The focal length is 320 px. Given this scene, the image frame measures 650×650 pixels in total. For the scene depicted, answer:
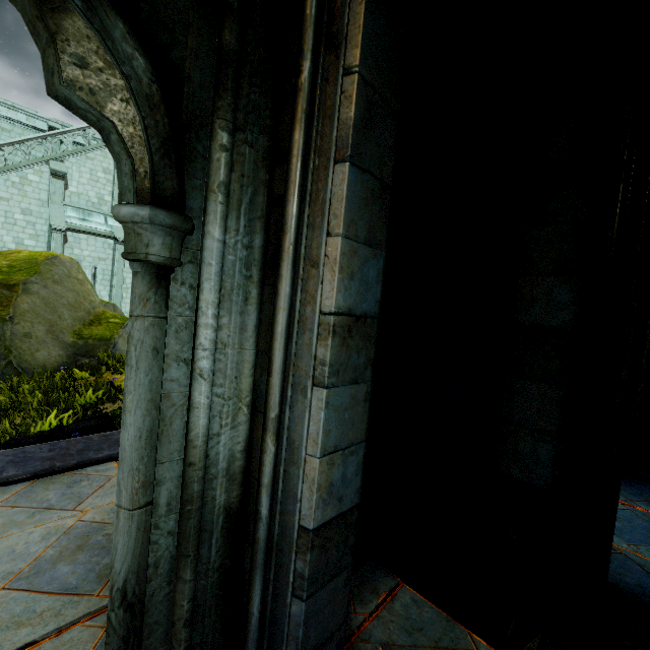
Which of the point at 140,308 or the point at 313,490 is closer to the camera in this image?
the point at 140,308

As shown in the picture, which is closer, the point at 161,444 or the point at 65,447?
the point at 161,444

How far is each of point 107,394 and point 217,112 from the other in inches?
224

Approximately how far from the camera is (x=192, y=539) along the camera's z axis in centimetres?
134

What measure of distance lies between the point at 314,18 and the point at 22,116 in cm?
2799

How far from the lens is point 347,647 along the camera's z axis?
6.14 feet

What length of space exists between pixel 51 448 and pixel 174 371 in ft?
11.6

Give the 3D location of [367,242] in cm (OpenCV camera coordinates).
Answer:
(19, -38, 149)

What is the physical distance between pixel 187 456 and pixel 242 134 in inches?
52.4

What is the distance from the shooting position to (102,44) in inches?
42.1

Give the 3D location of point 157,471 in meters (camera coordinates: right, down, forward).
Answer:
(-0.69, 0.61, 1.34)

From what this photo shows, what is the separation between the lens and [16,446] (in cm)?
375

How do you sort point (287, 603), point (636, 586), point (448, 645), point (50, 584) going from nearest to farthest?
1. point (287, 603)
2. point (448, 645)
3. point (50, 584)
4. point (636, 586)

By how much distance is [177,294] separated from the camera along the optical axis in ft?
4.35

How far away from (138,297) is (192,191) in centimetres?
48

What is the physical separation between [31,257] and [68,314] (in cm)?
221

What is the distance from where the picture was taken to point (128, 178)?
46.1 inches

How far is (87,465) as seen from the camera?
347cm

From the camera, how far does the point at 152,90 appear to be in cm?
115

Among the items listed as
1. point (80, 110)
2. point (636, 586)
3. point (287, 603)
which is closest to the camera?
point (80, 110)

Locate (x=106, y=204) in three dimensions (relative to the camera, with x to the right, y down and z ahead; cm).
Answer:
(-1416, -779, 2103)

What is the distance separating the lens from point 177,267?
132 centimetres

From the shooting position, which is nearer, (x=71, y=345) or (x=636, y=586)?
(x=636, y=586)
